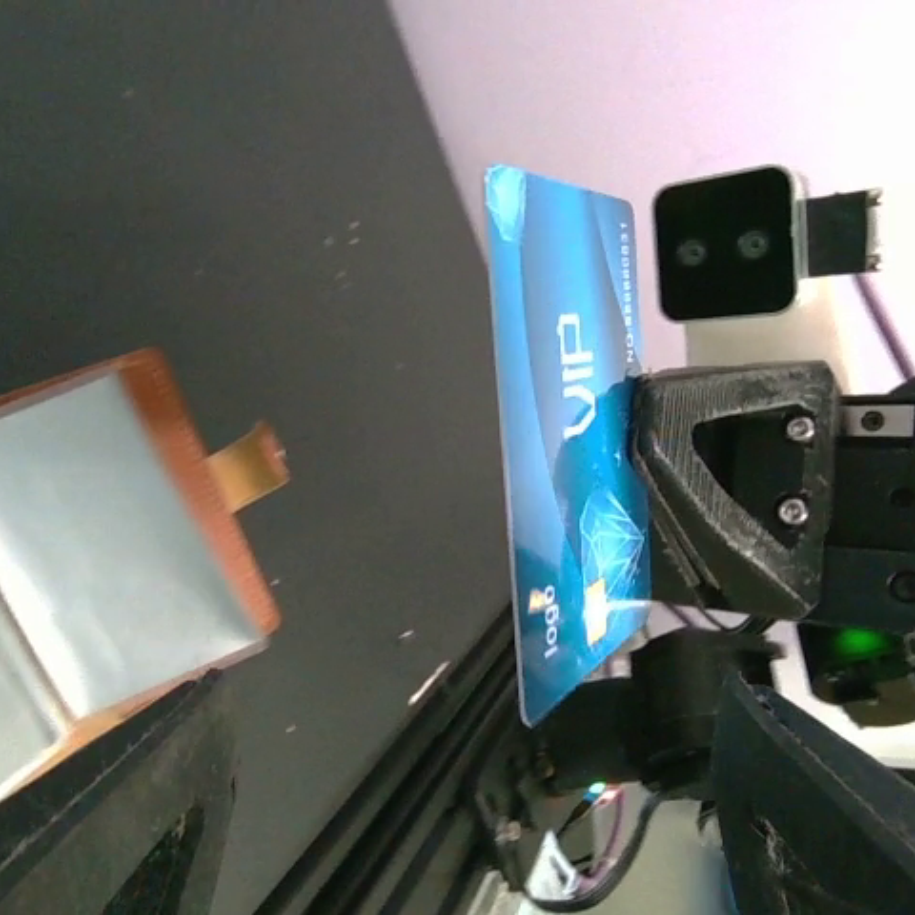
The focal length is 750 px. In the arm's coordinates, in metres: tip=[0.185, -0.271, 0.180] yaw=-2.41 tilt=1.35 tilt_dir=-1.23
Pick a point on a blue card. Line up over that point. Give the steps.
Blue card: pixel (565, 290)
Spot straight below the gripper: left of the picture
Offset right in the picture ~ -0.006 m (measured parallel to the ground, though from here the point appears right of the landing spot)
Offset up in the picture ~ 0.066 m
Picture right, in the arm's axes = (cos(yaw), sin(yaw)) = (cos(-2.41), sin(-2.41)) = (-0.744, -0.668)
Picture up, in the arm's axes = (-sin(yaw), cos(yaw)) = (0.668, -0.744)
Move = offset right * picture right + offset up * picture up = -0.006 * (-0.744, -0.668) + 0.066 * (0.668, -0.744) = (0.049, -0.045) m
Goal = tip + move = (0.185, -0.271) + (0.049, -0.045) = (0.234, -0.316) m
Length of the move = sqrt(0.049**2 + (-0.045)**2) = 0.067 m
Already lined up (within 0.02 m)? 0.067 >= 0.02, so no
